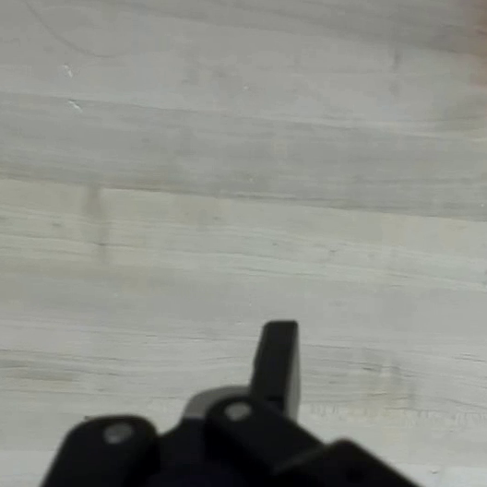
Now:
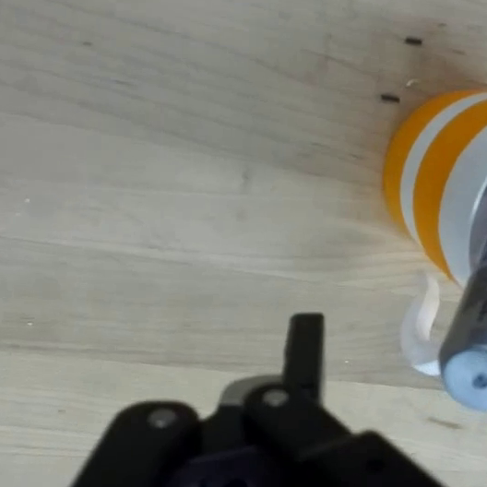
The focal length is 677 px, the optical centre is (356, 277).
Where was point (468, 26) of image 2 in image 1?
out of view
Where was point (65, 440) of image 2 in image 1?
[278, 265]
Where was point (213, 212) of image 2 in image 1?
[374, 88]
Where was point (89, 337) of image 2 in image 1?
[291, 188]
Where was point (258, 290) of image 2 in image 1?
[410, 148]
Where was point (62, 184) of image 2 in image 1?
[267, 74]
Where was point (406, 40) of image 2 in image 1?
out of view
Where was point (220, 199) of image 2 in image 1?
[379, 77]
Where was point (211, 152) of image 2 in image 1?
[370, 40]
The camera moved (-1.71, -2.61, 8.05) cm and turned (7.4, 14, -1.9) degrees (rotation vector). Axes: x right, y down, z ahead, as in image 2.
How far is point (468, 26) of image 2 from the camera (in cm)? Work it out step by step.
Same point in image 1: out of view, so can't triangulate
Estimated depth ≈ 25.0 cm
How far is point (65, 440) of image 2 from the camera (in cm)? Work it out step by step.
Same point in image 1: (278, 265)
Lens distortion: small
With the camera's turn undone = (278, 265) rotated by (-7.4, -14, 1.9) degrees = (100, 349)
Parallax in y = 349 − 440 = -91 px
Pixels from centre = 349 − 277 = 72 px
Depth = (focal length × move down − pixels from centre × move ahead) ÷ parallax = (677 × (-2.61) − 72 × 8.05) ÷ (-91) = (-1766.97 − 579.6) ÷ (-91) = -2346.57 ÷ (-91) = 25.8 cm
